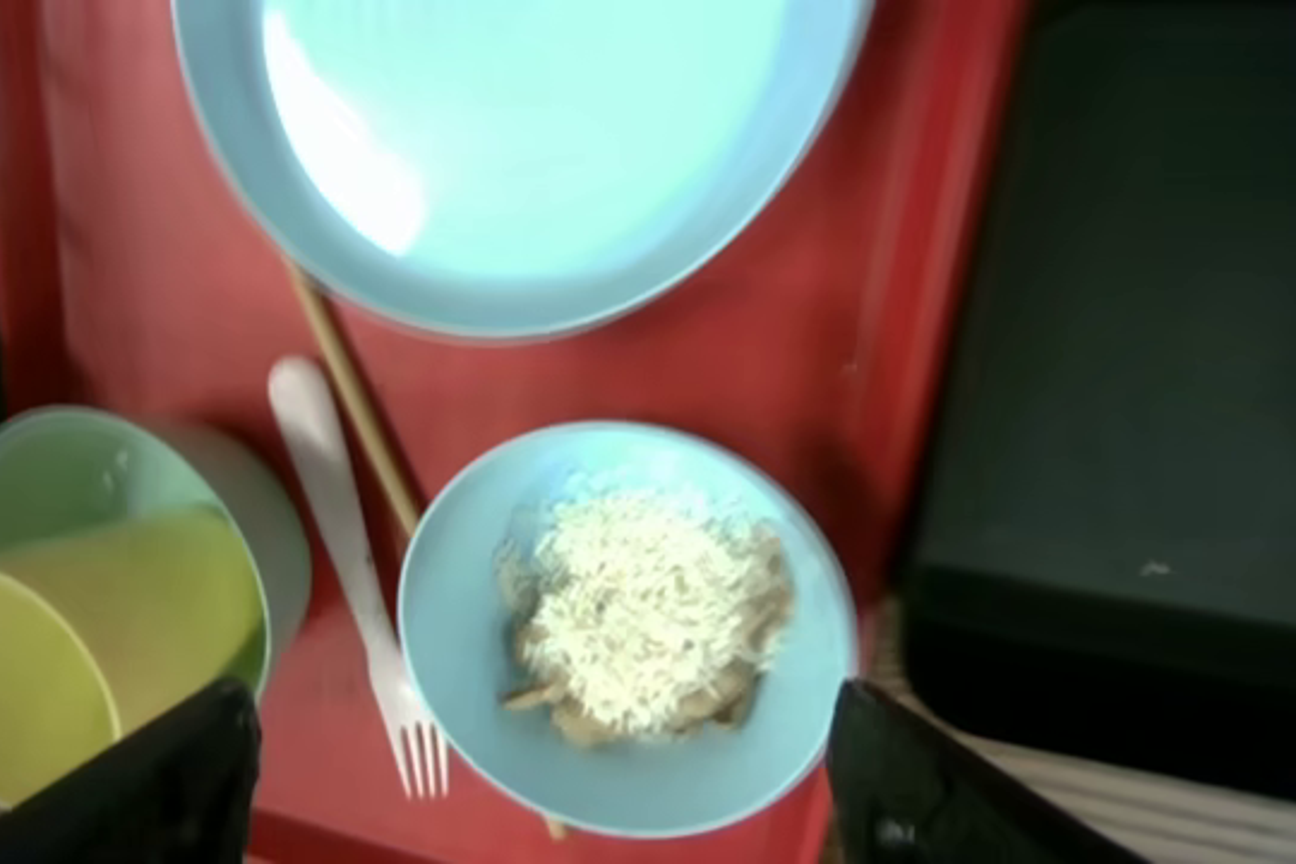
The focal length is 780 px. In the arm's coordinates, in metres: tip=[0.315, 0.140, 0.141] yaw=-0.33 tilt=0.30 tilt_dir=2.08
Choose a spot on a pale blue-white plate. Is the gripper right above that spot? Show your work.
Pale blue-white plate: pixel (498, 157)
Where the gripper would land: (650, 453)
Error right in the image ≈ -0.047 m
Error up in the image ≈ 0.081 m
Image right, in the arm's axes = (cos(yaw), sin(yaw)) = (cos(-0.33), sin(-0.33)) = (0.946, -0.324)
Image up, in the arm's axes = (-sin(yaw), cos(yaw)) = (0.324, 0.946)
Move = error right × image right + error up × image up = -0.047 × (0.946, -0.324) + 0.081 × (0.324, 0.946) = (-0.018, 0.092) m
Target = tip + move = (0.315, 0.140) + (-0.018, 0.092) = (0.297, 0.232) m
Distance to move = √((-0.018)² + 0.092²) = 0.094 m
Lined up (within 0.02 m)? 0.094 ≥ 0.02, so no
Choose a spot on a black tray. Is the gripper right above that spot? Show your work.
Black tray: pixel (1112, 555)
Where the gripper would land: (650, 453)
Error right in the image ≈ 0.125 m
Error up in the image ≈ -0.026 m
Image right, in the arm's axes = (cos(yaw), sin(yaw)) = (cos(-0.33), sin(-0.33)) = (0.946, -0.324)
Image up, in the arm's axes = (-sin(yaw), cos(yaw)) = (0.324, 0.946)
Move = error right × image right + error up × image up = 0.125 × (0.946, -0.324) + (-0.026) × (0.324, 0.946) = (0.110, -0.065) m
Target = tip + move = (0.315, 0.140) + (0.110, -0.065) = (0.425, 0.075) m
Distance to move = √(0.110² + (-0.065)²) = 0.128 m
Lined up (within 0.02 m)? 0.128 ≥ 0.02, so no
